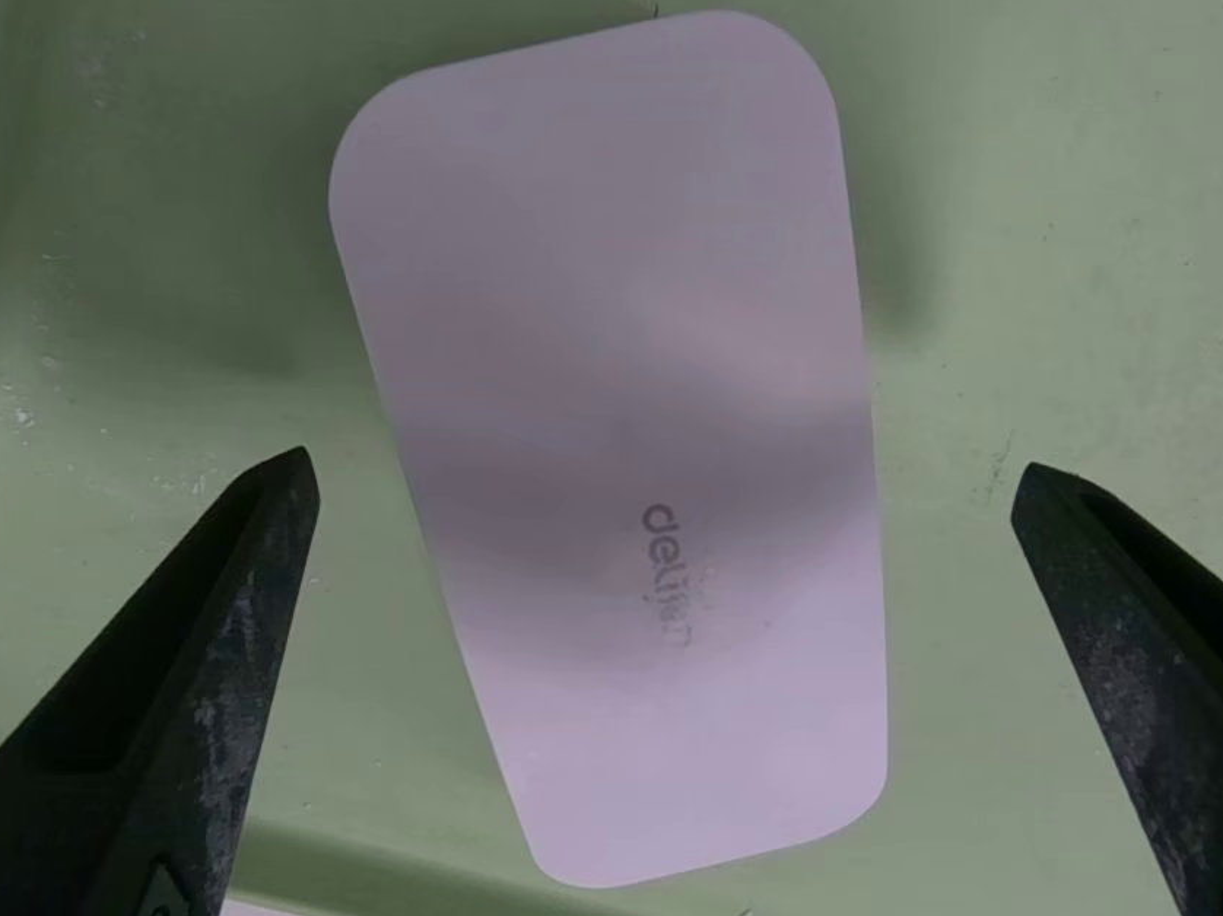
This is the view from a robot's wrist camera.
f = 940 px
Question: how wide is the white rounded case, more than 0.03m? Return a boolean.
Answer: True

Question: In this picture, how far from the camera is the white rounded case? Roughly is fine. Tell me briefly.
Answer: 0.12m, roughly.

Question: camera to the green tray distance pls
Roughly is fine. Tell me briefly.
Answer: The depth is 0.15m.

